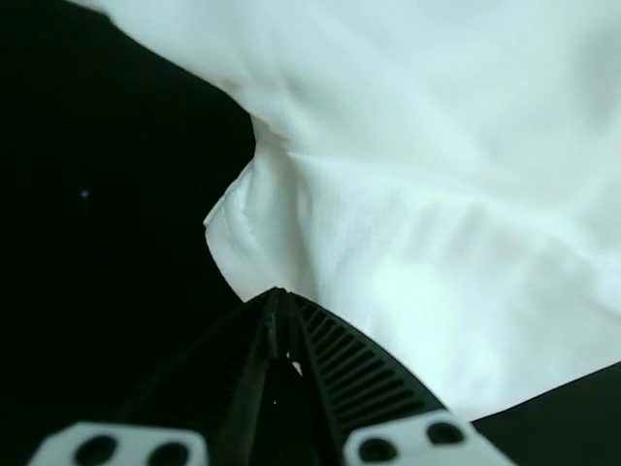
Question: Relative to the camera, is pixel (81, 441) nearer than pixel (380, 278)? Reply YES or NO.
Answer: YES

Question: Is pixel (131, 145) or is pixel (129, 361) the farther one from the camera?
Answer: Pixel (129, 361)

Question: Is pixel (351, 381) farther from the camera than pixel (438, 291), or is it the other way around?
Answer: Pixel (438, 291)

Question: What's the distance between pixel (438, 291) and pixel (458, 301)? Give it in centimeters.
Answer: 0.8 cm

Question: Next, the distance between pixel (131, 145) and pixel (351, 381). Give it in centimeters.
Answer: 9.4 cm

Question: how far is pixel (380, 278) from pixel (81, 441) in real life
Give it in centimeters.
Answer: 8.8 cm

